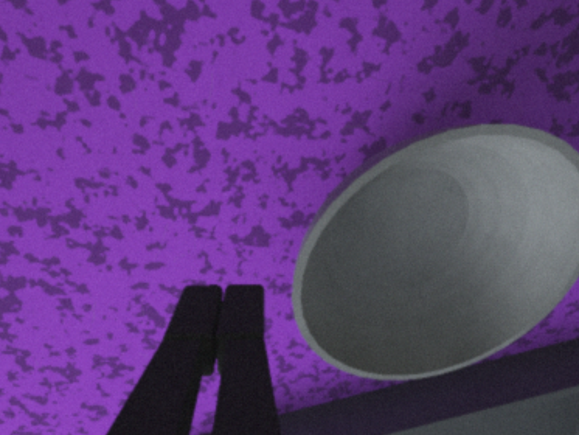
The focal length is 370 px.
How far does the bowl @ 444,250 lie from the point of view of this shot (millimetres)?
Depth: 165 millimetres.
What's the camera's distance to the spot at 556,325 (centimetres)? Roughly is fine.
Around 21 centimetres.
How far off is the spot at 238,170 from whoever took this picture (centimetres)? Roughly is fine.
I'd say 13 centimetres.
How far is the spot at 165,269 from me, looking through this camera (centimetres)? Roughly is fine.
Looks like 15 centimetres.
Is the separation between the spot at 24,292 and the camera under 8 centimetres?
No
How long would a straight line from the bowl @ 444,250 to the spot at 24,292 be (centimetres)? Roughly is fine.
18 centimetres or so.
